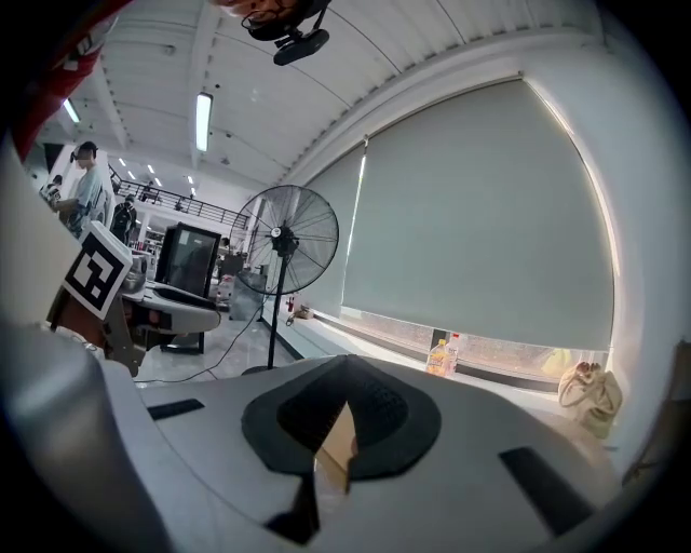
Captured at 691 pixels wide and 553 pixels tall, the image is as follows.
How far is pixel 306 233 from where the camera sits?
3.428 ft

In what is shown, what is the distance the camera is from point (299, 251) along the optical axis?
1049mm

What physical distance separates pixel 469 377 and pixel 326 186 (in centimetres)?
247.6

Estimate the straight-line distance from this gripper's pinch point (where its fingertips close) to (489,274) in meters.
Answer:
0.89

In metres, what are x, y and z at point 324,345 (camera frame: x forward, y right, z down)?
(1.159, -0.181, 0.543)

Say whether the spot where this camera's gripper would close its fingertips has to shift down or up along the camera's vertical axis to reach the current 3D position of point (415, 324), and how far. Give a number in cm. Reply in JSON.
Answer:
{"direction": "down", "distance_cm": 25.1}

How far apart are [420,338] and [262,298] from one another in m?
2.53

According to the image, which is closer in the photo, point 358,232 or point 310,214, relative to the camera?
point 310,214

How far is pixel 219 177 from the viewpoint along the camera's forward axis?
270.0 cm

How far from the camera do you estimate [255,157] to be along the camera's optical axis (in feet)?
8.01

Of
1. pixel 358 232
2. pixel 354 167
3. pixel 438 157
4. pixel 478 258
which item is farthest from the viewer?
pixel 354 167

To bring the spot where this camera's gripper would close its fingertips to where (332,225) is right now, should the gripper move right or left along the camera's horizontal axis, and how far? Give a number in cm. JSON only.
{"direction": "left", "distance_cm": 9.9}

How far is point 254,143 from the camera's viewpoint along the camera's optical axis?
208.8cm

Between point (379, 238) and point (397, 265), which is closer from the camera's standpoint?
point (397, 265)

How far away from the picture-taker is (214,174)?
2611 mm

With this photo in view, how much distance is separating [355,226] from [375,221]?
0.763ft

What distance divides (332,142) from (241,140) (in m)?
1.67

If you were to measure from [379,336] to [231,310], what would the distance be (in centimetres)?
239.0

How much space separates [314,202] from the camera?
1041 mm

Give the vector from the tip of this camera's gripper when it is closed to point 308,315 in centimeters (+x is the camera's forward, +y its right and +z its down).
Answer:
(162.8, -43.7, 42.0)

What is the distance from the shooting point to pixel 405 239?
1.06 meters

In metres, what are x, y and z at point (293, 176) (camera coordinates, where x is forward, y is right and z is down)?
(2.742, -1.055, -1.849)

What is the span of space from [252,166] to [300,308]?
3105 millimetres

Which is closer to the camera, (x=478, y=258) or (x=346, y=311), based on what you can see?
(x=478, y=258)

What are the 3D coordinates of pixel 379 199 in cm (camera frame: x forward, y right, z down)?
(131.0, 26.8, -63.7)

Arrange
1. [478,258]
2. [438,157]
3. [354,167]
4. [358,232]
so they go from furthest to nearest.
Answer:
[354,167]
[358,232]
[438,157]
[478,258]

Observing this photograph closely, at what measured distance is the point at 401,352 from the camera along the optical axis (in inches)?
39.21
